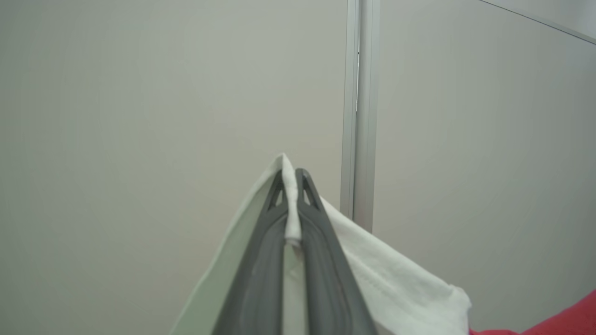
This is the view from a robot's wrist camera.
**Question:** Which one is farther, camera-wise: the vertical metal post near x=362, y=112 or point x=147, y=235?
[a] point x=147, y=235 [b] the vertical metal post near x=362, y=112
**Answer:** [b]

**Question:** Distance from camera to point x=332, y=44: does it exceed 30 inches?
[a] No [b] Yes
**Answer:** [a]

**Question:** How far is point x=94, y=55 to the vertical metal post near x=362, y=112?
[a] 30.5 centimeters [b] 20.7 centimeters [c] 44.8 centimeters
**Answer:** [c]

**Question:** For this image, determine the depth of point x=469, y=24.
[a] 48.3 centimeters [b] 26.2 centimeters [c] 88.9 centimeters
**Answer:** [a]

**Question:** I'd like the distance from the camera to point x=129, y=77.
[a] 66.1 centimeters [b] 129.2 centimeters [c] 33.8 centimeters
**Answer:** [c]

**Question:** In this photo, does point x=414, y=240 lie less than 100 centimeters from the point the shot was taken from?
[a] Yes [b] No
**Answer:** [a]

